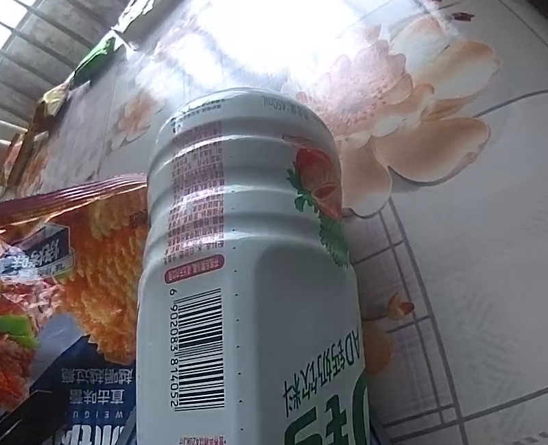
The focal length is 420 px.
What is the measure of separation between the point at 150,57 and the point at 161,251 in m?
0.332

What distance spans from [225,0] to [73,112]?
0.818 feet

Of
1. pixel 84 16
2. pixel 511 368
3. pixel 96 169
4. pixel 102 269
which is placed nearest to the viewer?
pixel 511 368

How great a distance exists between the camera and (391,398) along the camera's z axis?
0.119 meters

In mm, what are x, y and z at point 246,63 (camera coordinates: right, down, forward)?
(-16, -103, 257)

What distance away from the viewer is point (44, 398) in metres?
0.139

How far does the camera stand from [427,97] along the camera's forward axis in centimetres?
16.0

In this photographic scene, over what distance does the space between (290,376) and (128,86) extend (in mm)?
366

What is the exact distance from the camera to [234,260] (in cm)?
9.3

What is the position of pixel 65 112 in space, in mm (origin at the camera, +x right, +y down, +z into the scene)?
(-269, -158, 499)

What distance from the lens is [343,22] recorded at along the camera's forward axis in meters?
0.216

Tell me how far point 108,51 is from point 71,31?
1.778m

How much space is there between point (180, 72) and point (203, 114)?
22.0 cm

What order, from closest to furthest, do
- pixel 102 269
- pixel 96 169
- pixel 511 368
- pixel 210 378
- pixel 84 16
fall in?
pixel 210 378 → pixel 511 368 → pixel 102 269 → pixel 96 169 → pixel 84 16

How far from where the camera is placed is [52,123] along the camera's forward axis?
51.4cm

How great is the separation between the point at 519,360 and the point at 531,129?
0.265ft

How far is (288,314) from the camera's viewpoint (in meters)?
0.090

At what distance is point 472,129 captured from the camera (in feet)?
0.467

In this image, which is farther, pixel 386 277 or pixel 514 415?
pixel 386 277

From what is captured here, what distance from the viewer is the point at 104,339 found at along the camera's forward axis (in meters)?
0.161

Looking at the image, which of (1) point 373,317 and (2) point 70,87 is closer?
(1) point 373,317

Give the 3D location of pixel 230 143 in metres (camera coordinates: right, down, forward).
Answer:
(-0.011, -0.021, 0.112)

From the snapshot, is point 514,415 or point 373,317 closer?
point 514,415
